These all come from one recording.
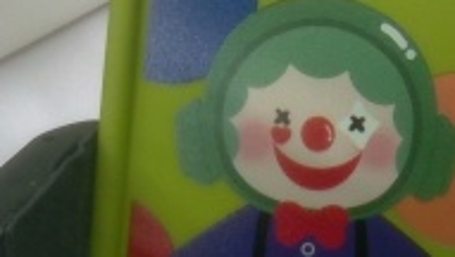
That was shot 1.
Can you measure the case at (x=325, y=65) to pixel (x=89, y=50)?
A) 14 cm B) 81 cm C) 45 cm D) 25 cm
D
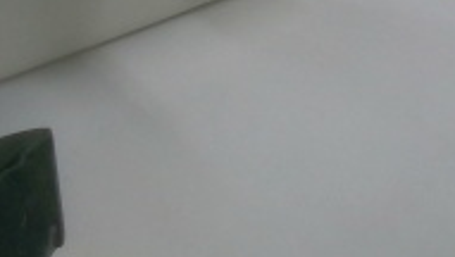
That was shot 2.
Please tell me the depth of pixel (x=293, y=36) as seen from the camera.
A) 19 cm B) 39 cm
B
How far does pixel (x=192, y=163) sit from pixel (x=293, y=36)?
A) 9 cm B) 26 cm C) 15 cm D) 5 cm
C
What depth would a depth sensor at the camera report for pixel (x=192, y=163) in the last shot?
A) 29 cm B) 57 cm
A
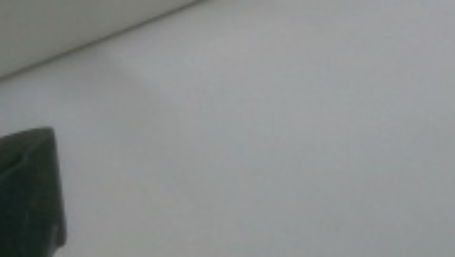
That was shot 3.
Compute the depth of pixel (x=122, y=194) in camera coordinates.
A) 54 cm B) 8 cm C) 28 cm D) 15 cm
C
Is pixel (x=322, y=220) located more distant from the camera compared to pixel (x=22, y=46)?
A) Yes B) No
B
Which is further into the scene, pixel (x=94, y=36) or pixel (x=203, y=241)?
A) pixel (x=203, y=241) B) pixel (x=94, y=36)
B
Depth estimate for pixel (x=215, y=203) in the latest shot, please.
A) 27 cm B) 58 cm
A
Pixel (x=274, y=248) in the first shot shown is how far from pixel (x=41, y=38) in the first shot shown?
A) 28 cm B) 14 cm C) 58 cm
A
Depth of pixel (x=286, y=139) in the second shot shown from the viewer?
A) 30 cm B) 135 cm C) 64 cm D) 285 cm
A
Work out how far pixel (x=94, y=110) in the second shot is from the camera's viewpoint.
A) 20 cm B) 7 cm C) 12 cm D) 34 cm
D
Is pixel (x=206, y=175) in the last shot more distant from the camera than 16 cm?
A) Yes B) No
A
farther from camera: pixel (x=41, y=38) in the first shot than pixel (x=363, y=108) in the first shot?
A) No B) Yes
B
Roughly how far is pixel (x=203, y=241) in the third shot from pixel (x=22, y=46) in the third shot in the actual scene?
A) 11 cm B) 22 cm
B
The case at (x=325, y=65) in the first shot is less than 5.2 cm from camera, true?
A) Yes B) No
B
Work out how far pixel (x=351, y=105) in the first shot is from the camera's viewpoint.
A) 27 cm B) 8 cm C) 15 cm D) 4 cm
B
